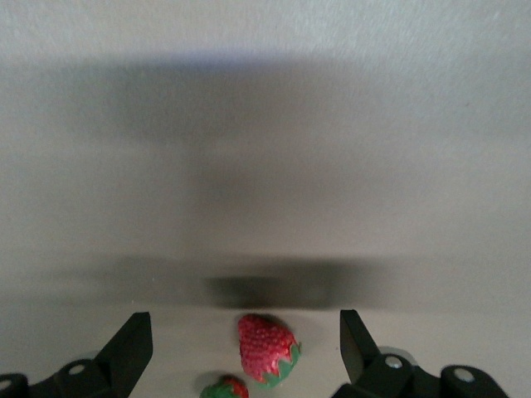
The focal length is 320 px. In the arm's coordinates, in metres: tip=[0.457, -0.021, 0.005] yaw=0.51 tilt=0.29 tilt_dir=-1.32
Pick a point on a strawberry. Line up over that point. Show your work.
Strawberry: pixel (270, 348)
Where the gripper would land: (249, 300)
Offset right in the picture: about 0.012 m
Offset up in the picture: about -0.015 m
Picture right, in the arm's axes = (cos(yaw), sin(yaw)) = (cos(0.51), sin(0.51)) = (0.873, 0.488)
Picture up, in the arm's axes = (-sin(yaw), cos(yaw)) = (-0.488, 0.873)
Move = offset right * picture right + offset up * picture up = 0.012 * (0.873, 0.488) + (-0.015) * (-0.488, 0.873) = (0.018, -0.007) m
Target = tip + move = (0.457, -0.021) + (0.018, -0.007) = (0.475, -0.028) m
Distance to move = sqrt(0.018^2 + (-0.007)^2) = 0.019 m
Lined up before moving (within 0.02 m)? 0.019 < 0.02, so yes
